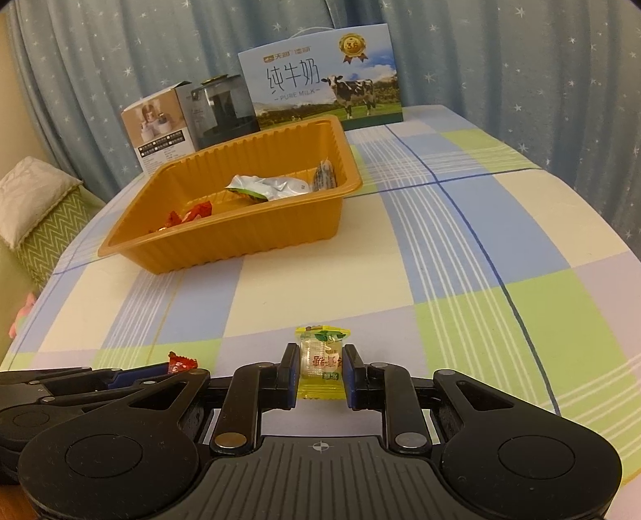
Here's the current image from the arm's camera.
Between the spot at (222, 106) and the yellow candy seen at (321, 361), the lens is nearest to the yellow candy seen at (321, 361).
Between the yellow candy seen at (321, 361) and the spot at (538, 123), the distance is 82.3 cm.
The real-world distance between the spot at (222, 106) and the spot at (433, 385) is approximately 58.3 cm.
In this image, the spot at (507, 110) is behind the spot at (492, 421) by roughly 55.6 cm.
